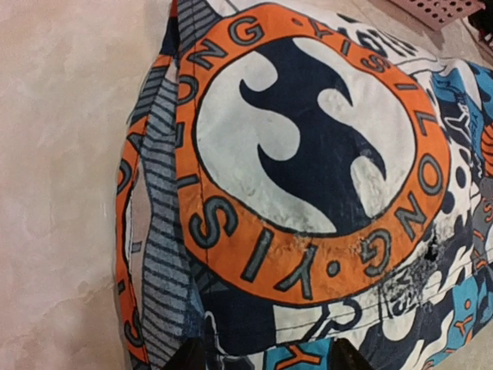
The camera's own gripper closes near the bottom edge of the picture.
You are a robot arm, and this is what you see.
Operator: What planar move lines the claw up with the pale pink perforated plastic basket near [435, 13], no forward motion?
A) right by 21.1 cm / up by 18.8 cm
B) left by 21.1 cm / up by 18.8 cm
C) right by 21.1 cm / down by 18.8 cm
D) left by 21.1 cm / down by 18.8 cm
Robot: A
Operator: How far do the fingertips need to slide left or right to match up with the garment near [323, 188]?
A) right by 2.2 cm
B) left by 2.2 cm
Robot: A
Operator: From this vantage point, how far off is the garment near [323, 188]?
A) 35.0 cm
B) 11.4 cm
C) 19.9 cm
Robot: B
